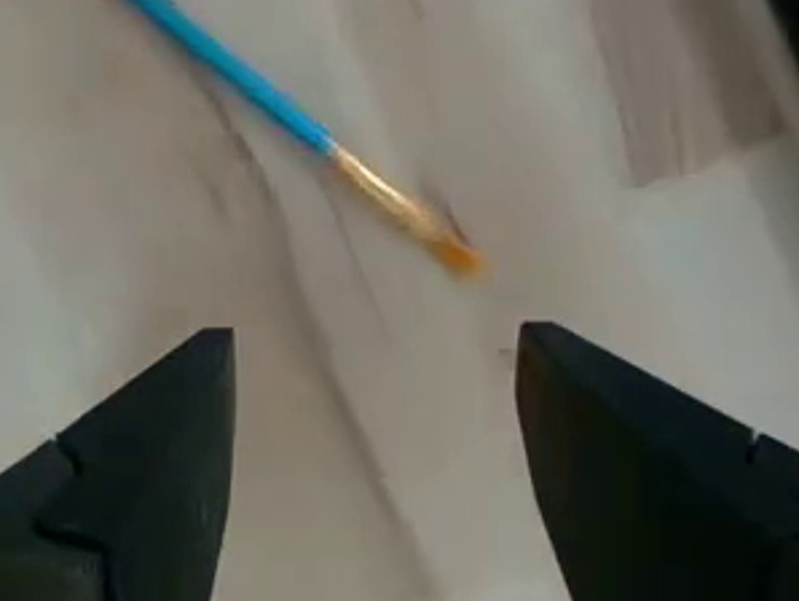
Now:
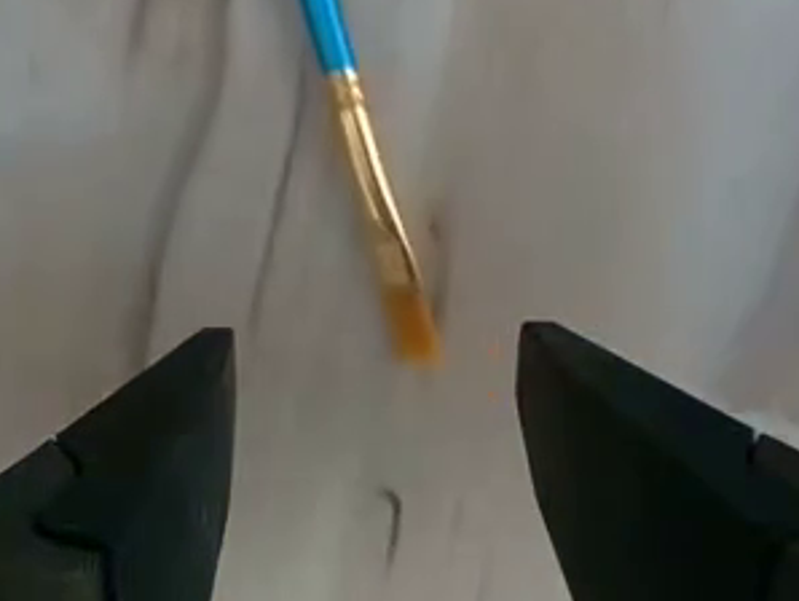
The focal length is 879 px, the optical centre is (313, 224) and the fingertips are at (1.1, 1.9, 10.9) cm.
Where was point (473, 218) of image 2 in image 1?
[449, 178]
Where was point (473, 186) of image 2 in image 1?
[436, 161]
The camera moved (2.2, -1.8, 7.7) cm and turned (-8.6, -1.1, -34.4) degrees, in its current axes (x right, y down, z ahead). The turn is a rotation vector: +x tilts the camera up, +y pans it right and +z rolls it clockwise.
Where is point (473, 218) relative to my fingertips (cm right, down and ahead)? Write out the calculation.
In image 1: (449, 178)
Lens distortion: small
With the camera's turn undone = (449, 178) rotated by (8.6, 1.1, 34.4) degrees = (508, 143)
Disparity in y = 143 - 218 = -75 px
Pixels from centre = 143 - 224 = -81 px
Depth = (focal length · move down - pixels from centre · move ahead) / disparity = (879 · (-1.8) - (-81) · 7.7) / (-75) = (-1582.2 - (-623.7)) / (-75) = -958.5 / (-75) = 12.8 cm
Right of the camera = (x - centre x) · depth / focal length = (473 - 313) · 12.8 / 879 = 2.3 cm
Down from the camera = (y - centre y) · depth / focal length = (218 - 224) · 12.8 / 879 = -0.1 cm
From the fingertips = (right, down, depth) - fingertips = (2.3, -0.1, 12.8) - (1.1, 1.9, 10.9) = (1.2, -2.0, 1.9) cm
Between the fingers? no
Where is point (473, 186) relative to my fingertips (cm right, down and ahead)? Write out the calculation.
In image 1: (436, 161)
Lens distortion: small
With the camera's turn undone = (436, 161) rotated by (8.6, 1.1, 34.4) degrees = (508, 121)
Disparity in y = 121 - 186 = -65 px
Pixels from centre = 121 - 224 = -103 px
Depth = (focal length · move down - pixels from centre · move ahead) / disparity = (879 · (-1.8) - (-103) · 7.7) / (-65) = (-1582.2 - (-793.1)) / (-65) = -789.1 / (-65) = 12.1 cm
Right of the camera = (x - centre x) · depth / focal length = (473 - 313) · 12.1 / 879 = 2.2 cm
Down from the camera = (y - centre y) · depth / focal length = (186 - 224) · 12.1 / 879 = -0.5 cm
From the fingertips = (right, down, depth) - fingertips = (2.2, -0.5, 12.1) - (1.1, 1.9, 10.9) = (1.1, -2.4, 1.2) cm
Between the fingers? no
